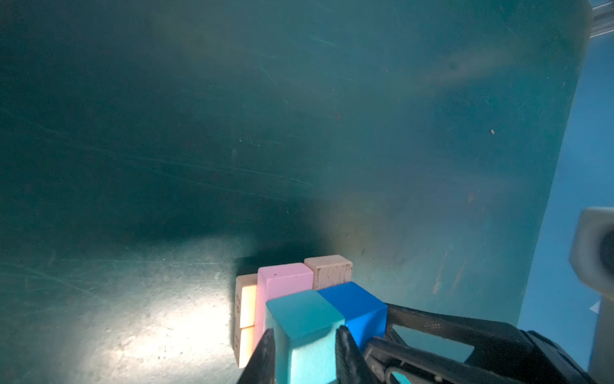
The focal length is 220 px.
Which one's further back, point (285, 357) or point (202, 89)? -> Point (202, 89).
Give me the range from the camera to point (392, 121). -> 18.6cm.
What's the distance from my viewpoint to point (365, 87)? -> 16.8cm.
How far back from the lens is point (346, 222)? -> 17.3cm.
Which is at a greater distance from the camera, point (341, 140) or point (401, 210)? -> Point (401, 210).
